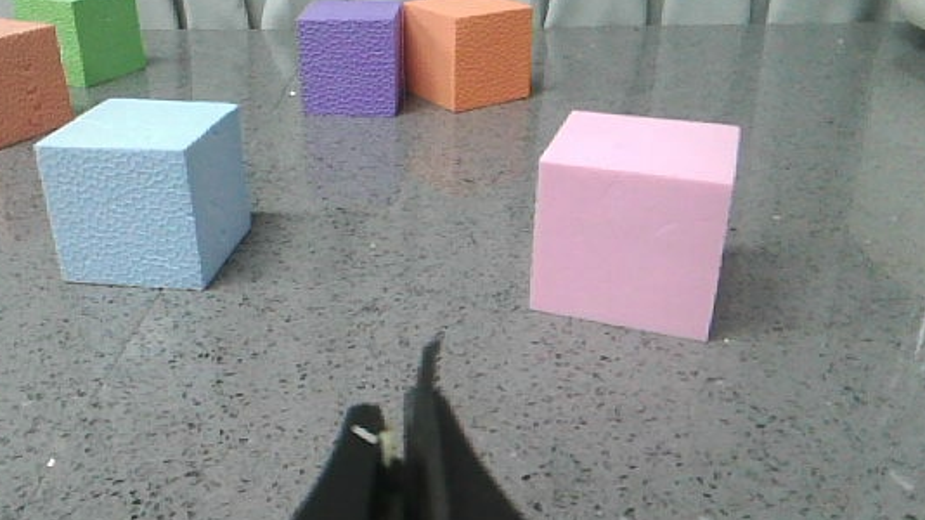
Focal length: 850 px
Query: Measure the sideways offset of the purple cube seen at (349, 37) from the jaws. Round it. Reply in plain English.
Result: The arm's lateral step to align the jaws with the purple cube seen at (349, 37) is 3 cm to the left.
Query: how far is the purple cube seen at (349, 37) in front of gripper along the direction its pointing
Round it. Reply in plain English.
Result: Looking down the gripper's axis, the fingertips are behind the purple cube seen at (349, 37) by 42 cm.
